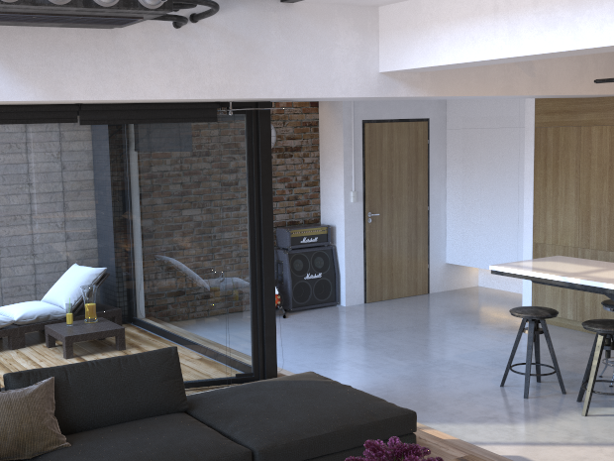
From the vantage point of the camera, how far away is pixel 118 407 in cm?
445

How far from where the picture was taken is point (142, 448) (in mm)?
4056

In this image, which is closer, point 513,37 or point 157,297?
point 513,37

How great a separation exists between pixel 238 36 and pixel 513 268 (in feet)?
9.78

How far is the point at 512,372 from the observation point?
292 inches

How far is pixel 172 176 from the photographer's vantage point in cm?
620

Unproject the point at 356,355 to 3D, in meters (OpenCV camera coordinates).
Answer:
(0.44, 1.13, 8.01)

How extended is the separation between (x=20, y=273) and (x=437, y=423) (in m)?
3.07

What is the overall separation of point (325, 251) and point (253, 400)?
5.43 m

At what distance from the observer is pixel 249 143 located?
6.33 meters

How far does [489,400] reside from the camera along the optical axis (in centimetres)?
667

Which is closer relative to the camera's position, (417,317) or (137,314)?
(137,314)

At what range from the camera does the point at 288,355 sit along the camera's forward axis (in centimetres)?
803

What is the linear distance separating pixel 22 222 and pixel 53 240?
247 millimetres

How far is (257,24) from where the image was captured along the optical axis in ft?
18.6

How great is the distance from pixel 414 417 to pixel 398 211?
5977 millimetres

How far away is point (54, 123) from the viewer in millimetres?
5921

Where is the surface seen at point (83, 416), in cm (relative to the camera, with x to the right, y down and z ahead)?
(-113, 94, 434)

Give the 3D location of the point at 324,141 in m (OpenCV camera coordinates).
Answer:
(0.20, -1.03, 10.30)

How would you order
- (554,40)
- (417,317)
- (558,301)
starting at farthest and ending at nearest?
1. (417,317)
2. (558,301)
3. (554,40)

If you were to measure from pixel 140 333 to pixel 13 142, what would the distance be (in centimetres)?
161

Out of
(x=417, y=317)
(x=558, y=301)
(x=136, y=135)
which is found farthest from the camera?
(x=417, y=317)

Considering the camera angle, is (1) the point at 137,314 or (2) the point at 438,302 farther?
(2) the point at 438,302
